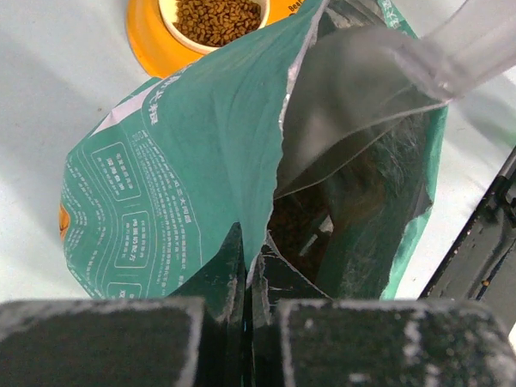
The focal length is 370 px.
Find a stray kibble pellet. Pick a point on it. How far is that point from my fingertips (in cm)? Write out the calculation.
Where the fingertips would meet: pixel (249, 231), depth ≈ 14.9 cm
Stray kibble pellet: pixel (219, 15), depth ≈ 43.1 cm
Ahead = object depth - fingertip depth = 43.1 - 14.9 = 28.2 cm
Right of the fingertips ≈ -4.0 cm
Down from the fingertips ≈ -21.9 cm
Total distance = √(ahead² + right² + down²) = √(28.2² + (-4.0)² + (-21.9)²) = 35.9 cm
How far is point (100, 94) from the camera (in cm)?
44.4
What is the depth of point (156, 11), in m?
0.420
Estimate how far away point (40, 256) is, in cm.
40.9
